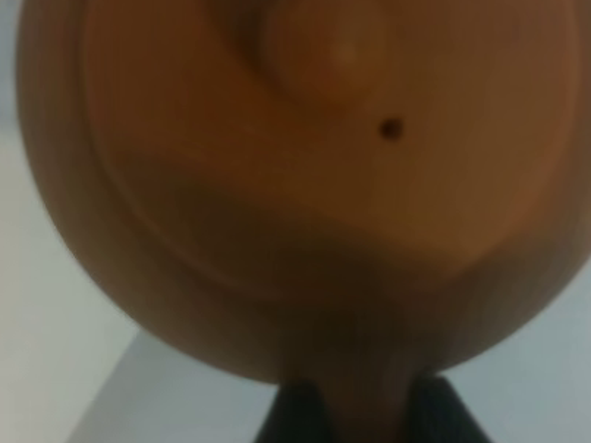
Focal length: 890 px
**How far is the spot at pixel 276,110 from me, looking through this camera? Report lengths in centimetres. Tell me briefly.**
13.8 centimeters.

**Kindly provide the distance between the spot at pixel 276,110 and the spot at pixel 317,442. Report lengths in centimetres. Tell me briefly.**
Best guess: 5.7 centimeters.

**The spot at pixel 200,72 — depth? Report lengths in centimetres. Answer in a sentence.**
The camera is 13.8 centimeters from the spot at pixel 200,72.

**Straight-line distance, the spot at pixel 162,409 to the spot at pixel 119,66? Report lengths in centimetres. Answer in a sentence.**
I get 29.7 centimeters.

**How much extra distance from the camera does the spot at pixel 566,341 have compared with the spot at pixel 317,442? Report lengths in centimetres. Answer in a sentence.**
The spot at pixel 566,341 is 31.6 centimeters farther back.

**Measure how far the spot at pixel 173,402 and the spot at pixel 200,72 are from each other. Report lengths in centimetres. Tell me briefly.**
roughly 29.4 centimeters

